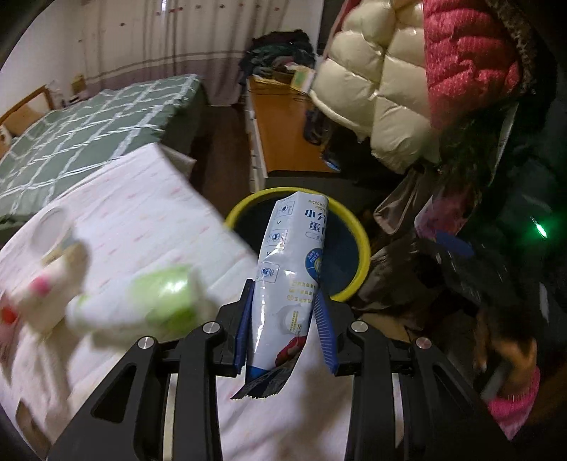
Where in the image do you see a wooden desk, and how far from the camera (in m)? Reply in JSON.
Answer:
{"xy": [283, 120], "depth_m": 0.928}

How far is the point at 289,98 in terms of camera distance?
3.912 feet

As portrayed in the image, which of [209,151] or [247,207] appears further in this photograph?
[209,151]

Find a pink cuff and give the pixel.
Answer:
(511, 410)

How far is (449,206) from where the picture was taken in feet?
1.02

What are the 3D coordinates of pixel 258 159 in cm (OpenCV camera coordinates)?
(-8.5, -27.8, 78.6)

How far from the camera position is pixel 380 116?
331 mm

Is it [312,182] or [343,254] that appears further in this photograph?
[312,182]

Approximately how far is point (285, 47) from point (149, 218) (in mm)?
2149

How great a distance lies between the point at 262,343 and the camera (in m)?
0.08

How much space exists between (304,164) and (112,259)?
62.2cm

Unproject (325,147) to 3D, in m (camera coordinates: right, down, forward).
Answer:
(0.150, -0.292, 0.690)

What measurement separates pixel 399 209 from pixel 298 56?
188.5 centimetres

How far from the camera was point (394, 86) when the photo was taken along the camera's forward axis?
282mm

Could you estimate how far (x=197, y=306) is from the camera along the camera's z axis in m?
0.15

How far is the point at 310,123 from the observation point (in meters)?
0.85

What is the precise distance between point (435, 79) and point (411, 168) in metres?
0.20

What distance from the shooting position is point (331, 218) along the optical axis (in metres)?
0.41

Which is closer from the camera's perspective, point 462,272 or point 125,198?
point 462,272
